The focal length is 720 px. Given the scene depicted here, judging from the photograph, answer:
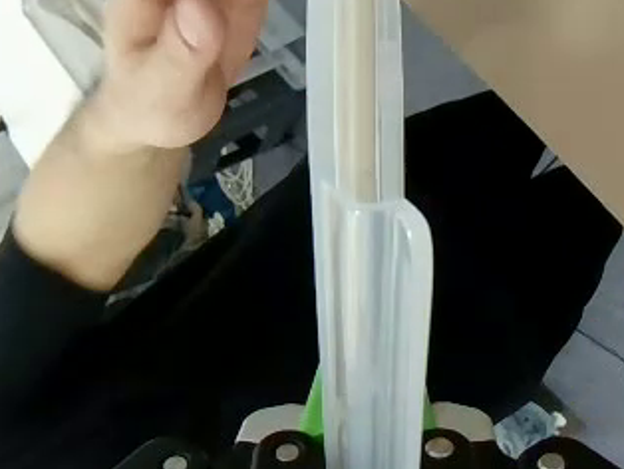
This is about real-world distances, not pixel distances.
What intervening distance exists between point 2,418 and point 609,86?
525 mm

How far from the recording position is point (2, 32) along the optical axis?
4.387ft

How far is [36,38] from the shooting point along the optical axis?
1211 millimetres

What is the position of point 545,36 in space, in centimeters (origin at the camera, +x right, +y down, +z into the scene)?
(17.1, -14.3, 49.5)

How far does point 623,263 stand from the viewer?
1.660 metres

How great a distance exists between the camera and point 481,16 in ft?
1.734

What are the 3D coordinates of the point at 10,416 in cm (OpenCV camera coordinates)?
(-23.9, 14.8, 53.0)

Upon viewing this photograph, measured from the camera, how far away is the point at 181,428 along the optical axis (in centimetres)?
52.8

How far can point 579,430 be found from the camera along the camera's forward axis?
2.157 meters

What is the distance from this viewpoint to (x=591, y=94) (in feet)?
1.619

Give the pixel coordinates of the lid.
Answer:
(362, 265)

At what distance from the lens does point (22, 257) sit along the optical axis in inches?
19.63
